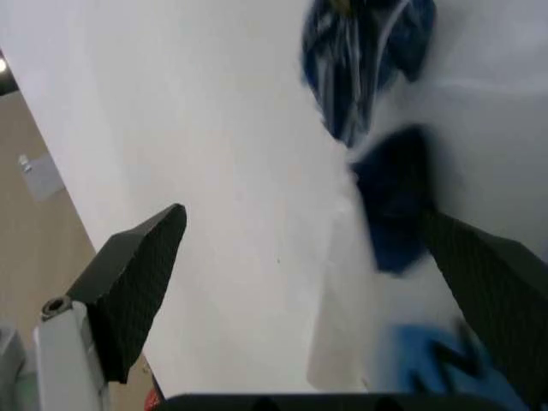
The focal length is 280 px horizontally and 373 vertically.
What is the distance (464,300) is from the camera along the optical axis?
0.300ft

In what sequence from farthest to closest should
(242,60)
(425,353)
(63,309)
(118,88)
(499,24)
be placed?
1. (118,88)
2. (242,60)
3. (425,353)
4. (499,24)
5. (63,309)

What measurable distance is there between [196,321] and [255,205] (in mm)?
222

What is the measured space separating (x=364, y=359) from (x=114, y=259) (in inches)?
6.13

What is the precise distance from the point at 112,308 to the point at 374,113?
11.2 cm

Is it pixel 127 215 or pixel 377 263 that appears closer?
pixel 377 263

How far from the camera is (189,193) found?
27.8 cm

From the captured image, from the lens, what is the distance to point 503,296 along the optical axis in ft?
0.251

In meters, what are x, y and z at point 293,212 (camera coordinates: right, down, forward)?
(0.015, 0.002, 0.188)

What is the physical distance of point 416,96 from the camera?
0.112 m

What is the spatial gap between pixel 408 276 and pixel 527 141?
0.062 metres

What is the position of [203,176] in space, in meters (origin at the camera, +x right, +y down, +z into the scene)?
(-0.061, -0.021, 0.251)

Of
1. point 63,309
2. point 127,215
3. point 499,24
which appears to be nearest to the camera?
point 63,309

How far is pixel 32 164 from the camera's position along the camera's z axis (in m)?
1.567

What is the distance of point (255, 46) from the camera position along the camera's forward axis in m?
0.167

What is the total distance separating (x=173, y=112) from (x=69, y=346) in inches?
8.45

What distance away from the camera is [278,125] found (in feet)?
0.570

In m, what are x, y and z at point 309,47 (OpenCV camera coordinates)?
(0.016, -0.050, 0.115)

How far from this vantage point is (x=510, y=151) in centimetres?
9.9

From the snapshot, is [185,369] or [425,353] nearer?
[425,353]

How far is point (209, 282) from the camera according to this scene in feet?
1.021

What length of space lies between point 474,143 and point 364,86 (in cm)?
4.6

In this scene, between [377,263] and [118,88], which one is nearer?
[377,263]
